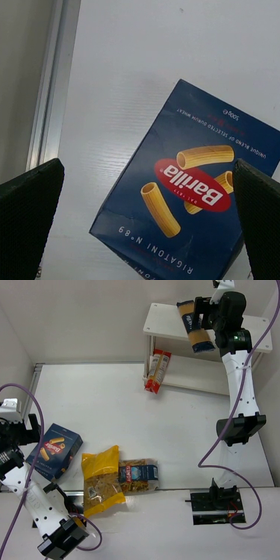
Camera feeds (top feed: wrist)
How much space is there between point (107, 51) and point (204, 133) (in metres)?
0.20

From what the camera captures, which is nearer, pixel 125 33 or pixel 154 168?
pixel 154 168

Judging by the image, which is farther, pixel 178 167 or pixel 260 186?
pixel 178 167

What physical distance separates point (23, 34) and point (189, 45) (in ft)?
0.80

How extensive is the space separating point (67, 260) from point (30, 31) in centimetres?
32.5

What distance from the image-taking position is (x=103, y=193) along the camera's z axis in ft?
1.26

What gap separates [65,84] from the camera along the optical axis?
1.379 feet

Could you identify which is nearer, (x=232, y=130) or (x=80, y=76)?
(x=232, y=130)

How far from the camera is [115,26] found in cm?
42.5

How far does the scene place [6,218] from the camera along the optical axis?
98mm

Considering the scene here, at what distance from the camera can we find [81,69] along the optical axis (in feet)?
1.37

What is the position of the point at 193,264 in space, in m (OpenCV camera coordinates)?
(0.055, 0.126, 0.297)

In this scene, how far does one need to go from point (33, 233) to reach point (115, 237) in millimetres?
196

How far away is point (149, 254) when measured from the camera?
0.30m

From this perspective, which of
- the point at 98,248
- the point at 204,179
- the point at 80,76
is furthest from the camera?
the point at 80,76

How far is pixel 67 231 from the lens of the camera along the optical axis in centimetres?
38.0

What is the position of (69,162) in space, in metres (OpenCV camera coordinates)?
(-0.093, 0.029, 0.395)

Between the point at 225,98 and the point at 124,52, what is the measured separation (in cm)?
15.7

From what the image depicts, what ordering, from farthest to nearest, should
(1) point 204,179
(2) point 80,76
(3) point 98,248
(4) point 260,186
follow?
1. (2) point 80,76
2. (3) point 98,248
3. (1) point 204,179
4. (4) point 260,186

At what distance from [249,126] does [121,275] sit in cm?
23.5

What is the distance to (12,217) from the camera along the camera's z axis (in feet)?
0.33

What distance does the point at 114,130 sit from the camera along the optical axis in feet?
1.30

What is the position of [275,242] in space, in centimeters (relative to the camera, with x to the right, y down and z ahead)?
(4.2, 3.2, 9.0)
